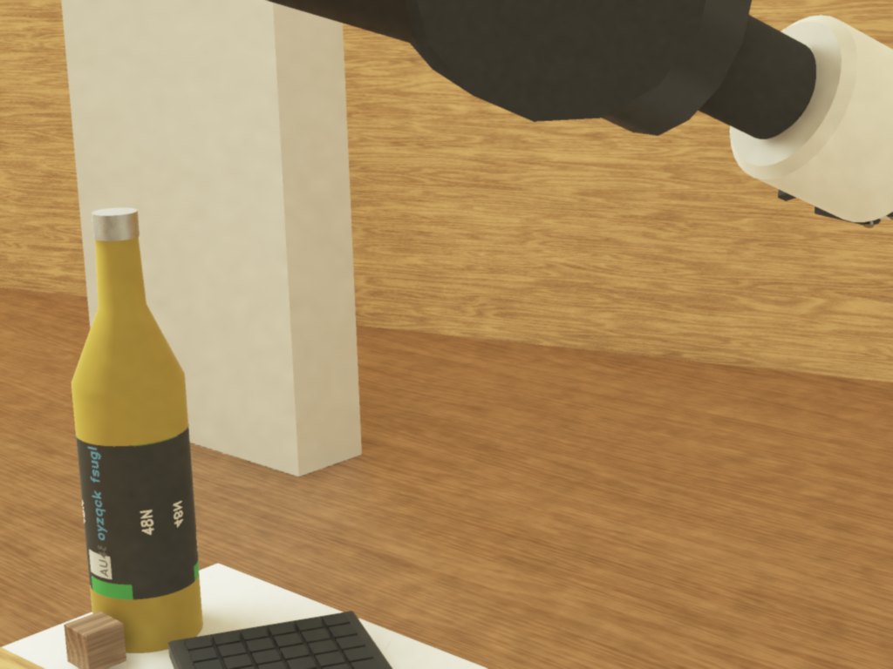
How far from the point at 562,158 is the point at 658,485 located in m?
1.217

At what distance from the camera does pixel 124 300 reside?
1035 millimetres

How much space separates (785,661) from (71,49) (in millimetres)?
2100

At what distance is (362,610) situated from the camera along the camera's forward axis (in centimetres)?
261.2

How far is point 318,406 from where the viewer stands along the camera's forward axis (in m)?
3.268

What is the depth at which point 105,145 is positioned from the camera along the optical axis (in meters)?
3.493

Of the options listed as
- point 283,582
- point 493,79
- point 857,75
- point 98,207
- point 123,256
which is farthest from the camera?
point 98,207

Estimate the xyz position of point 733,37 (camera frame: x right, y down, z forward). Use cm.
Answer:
(10.3, -10.6, 55.8)

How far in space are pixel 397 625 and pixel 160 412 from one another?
61.95 inches

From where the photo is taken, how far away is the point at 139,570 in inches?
41.67

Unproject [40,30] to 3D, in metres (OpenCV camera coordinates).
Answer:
(-1.254, -0.939, 4.828)

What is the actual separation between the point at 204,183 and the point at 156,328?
226.7 centimetres

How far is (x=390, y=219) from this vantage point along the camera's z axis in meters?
4.384

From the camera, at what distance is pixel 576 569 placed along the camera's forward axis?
2753 mm

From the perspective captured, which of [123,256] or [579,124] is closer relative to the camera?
[123,256]

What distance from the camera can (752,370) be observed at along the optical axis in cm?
394.5

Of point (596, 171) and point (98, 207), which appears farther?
point (596, 171)
